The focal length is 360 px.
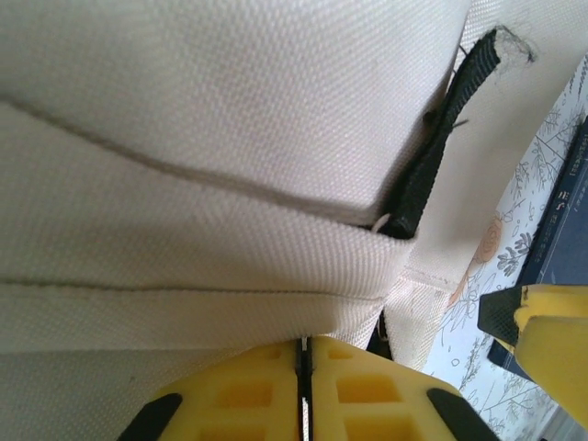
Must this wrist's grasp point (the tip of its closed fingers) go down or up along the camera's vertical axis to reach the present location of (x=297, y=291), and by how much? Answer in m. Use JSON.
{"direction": "up", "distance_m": 0.019}

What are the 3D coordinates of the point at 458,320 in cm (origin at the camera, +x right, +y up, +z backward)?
(8.9, -5.5, -19.6)

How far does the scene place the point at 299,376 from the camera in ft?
0.236

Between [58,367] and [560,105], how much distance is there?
28.2cm

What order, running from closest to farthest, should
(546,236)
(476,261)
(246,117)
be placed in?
(246,117)
(476,261)
(546,236)

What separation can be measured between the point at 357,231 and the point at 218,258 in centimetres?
2.8

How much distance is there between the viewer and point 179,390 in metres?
0.064

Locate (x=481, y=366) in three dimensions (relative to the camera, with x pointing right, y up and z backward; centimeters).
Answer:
(11.9, -9.4, -22.9)

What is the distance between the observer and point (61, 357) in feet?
0.220

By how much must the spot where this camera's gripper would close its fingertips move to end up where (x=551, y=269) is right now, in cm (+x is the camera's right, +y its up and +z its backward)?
(17.2, 0.1, -14.7)

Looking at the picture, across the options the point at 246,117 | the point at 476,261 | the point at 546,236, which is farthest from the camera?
the point at 546,236

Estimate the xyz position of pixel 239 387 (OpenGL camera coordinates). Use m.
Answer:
(-0.011, -0.033, -0.070)

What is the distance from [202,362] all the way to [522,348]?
0.275 ft

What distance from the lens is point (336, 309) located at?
83mm

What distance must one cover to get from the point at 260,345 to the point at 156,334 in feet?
0.081

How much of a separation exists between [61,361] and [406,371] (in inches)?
2.61

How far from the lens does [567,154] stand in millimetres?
248

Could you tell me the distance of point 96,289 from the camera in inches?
2.40

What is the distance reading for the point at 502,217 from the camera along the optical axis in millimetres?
204

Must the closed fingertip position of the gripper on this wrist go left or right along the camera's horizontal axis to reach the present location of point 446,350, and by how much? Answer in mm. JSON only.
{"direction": "right", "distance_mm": 79}

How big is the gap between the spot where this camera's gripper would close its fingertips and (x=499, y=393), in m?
0.239

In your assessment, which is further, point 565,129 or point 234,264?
point 565,129

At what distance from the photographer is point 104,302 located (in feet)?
0.203

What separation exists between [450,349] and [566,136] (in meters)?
0.168

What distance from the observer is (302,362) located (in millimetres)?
78

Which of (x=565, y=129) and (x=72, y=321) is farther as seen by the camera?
(x=565, y=129)

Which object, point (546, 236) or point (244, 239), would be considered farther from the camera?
point (546, 236)
